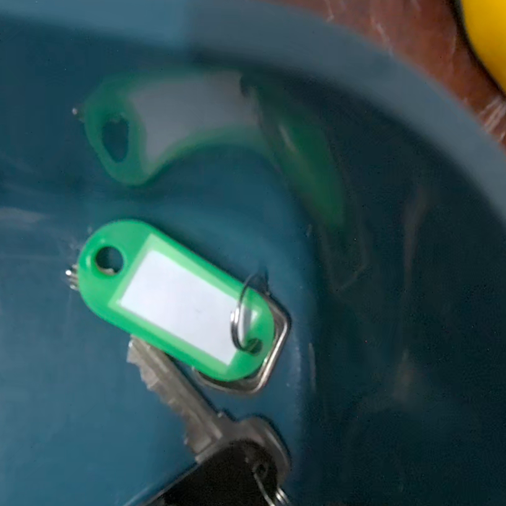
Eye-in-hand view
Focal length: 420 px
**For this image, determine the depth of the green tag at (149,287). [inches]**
Roughly 3.7in from the viewpoint.

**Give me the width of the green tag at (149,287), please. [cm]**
Just about 2.2cm.

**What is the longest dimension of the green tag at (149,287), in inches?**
Estimated 1.9in.

